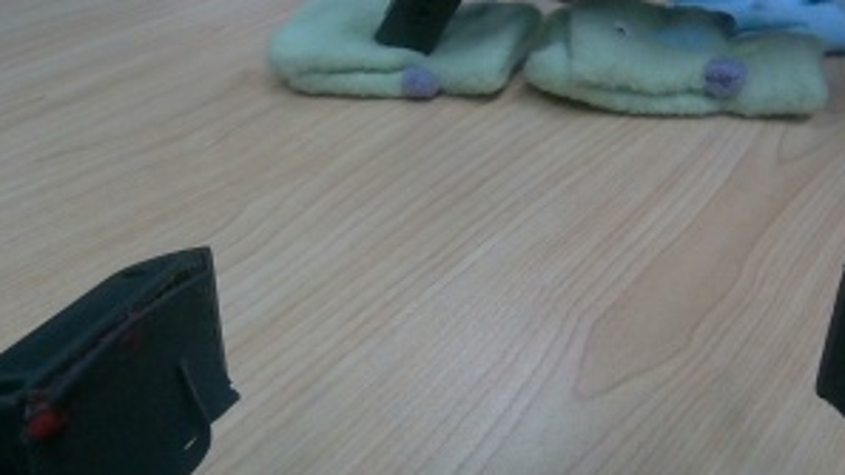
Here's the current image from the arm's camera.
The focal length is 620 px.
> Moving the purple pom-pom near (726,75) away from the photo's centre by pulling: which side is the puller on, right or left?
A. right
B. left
A
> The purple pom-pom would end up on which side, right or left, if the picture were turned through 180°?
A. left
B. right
A
